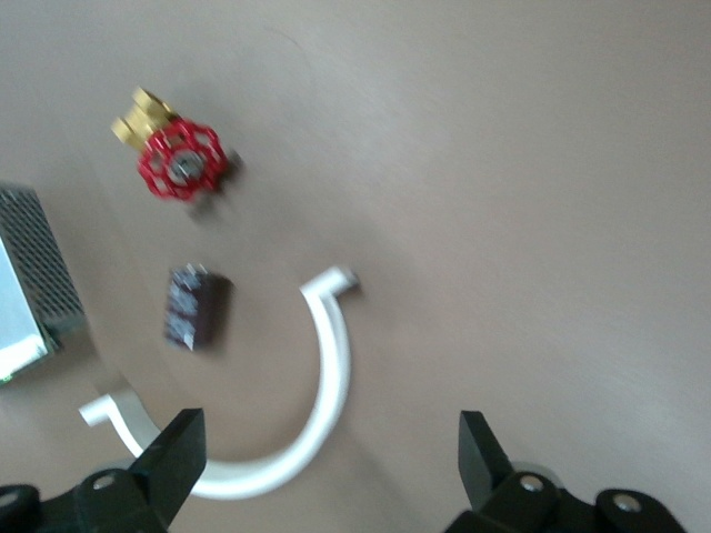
Q: Compute the norm of the vector from the spot at pixel (x=392, y=502) to the red-handled brass valve at (x=179, y=167). Measure in millimetres.
A: About 236 millimetres
Q: Guess how far the red-handled brass valve at (x=179, y=167) is from the lens. Measure in millimetres.
A: About 248 millimetres
Q: From this vantage point, how far off is the white curved bracket at (x=329, y=368)? Measure in millimetres.
A: About 240 millimetres
Q: Please determine whether the spot at pixel (x=274, y=209) is closer to the camera than the spot at pixel (x=573, y=259). Answer yes or no.
A: No
Q: If you measured straight from the spot at pixel (x=573, y=259) to the spot at pixel (x=641, y=117) with a ruler, what would you get? Measure in millimetres.
A: About 83 millimetres
Q: Please compute the straight-line distance between the white curved bracket at (x=329, y=368) and the dark capacitor at (x=197, y=308). Measure in millimetres.
A: About 87 millimetres
Q: From the camera's point of view, is the dark capacitor at (x=197, y=308) more than 400 millimetres away? Answer yes or no.
A: No
